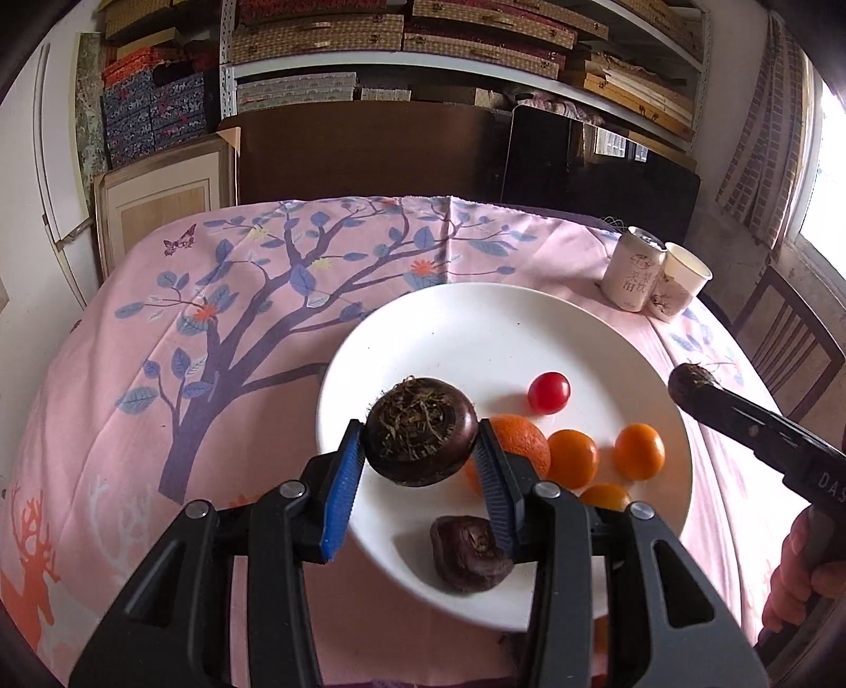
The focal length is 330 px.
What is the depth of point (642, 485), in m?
0.17
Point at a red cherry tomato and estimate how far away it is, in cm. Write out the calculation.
Location: (549, 392)
Edges: (548, 371), (548, 415)
Size in pixels = 415 − 371 = 44 px
Real size ≈ 2.9 cm
Distance = focal length × real size / size in pixels = 330 × 2.9 / 44 = 21.8 cm
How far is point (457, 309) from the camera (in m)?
0.26
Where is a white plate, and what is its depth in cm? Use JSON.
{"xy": [476, 323], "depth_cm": 26.4}
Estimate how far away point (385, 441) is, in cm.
10.5
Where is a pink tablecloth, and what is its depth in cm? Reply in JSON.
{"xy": [185, 344], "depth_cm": 23.1}
